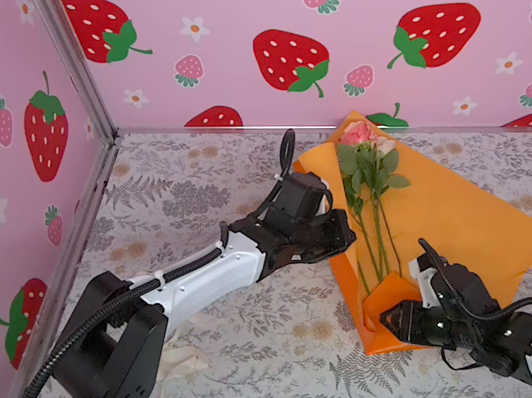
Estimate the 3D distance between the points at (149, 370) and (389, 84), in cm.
88.8
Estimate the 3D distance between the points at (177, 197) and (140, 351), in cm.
68.8
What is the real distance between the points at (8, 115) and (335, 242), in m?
0.637
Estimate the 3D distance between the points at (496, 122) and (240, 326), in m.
0.854
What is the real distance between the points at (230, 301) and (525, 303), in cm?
54.1
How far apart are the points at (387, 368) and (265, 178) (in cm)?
50.9
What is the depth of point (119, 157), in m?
1.188
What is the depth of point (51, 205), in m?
1.014
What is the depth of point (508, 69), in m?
1.143
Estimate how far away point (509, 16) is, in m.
1.044
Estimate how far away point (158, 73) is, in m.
1.142
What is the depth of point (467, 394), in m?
0.833
